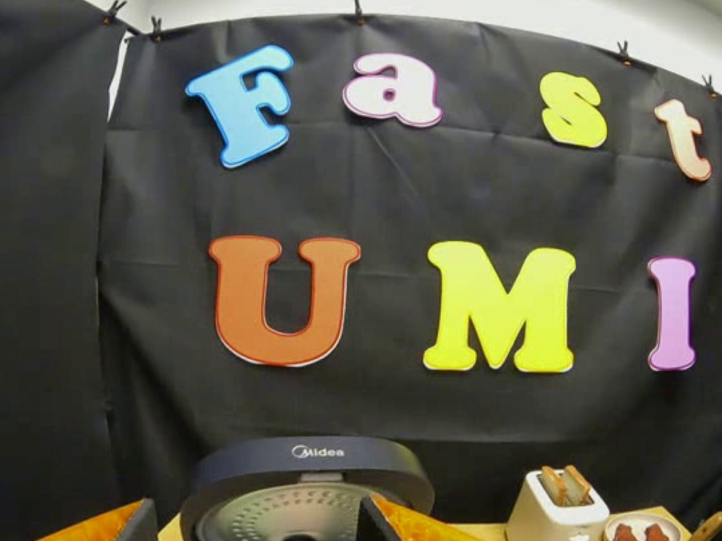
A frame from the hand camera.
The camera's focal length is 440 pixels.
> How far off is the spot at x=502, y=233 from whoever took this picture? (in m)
0.861
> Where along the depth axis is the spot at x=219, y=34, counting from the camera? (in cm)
90.0
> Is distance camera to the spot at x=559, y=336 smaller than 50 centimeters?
no
